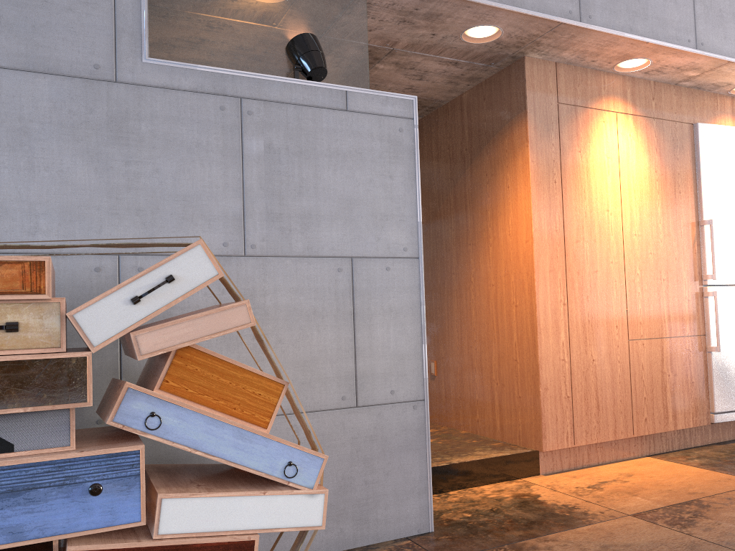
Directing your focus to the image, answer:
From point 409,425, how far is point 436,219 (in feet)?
8.03

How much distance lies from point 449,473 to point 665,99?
3.17 m

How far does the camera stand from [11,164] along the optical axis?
237cm

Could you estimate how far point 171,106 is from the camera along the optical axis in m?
2.64

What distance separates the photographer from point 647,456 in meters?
4.48

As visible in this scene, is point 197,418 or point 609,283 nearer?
point 197,418

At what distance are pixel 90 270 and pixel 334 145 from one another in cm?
119

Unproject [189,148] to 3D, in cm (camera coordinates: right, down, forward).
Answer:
(-86, -59, 266)

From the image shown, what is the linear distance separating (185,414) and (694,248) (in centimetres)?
413

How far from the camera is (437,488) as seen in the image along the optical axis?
373cm

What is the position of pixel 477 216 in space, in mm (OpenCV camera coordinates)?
(605, -533, 4633)

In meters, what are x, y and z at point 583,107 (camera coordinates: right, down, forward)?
(1.29, -1.25, 4.36)

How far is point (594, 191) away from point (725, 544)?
7.83 ft

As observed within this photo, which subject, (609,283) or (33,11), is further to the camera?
(609,283)

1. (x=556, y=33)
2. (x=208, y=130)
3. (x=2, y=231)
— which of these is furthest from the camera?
(x=556, y=33)

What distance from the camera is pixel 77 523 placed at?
1.75 meters

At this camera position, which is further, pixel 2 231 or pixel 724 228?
pixel 724 228

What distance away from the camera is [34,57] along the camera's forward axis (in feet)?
7.95

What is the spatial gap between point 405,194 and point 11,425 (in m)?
1.96

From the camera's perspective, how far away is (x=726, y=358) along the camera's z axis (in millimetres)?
4794

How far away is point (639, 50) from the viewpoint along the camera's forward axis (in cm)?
412

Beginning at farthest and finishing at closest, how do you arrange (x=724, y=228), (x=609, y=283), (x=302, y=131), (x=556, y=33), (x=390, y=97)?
(x=724, y=228), (x=609, y=283), (x=556, y=33), (x=390, y=97), (x=302, y=131)

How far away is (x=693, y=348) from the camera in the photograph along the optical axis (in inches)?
185
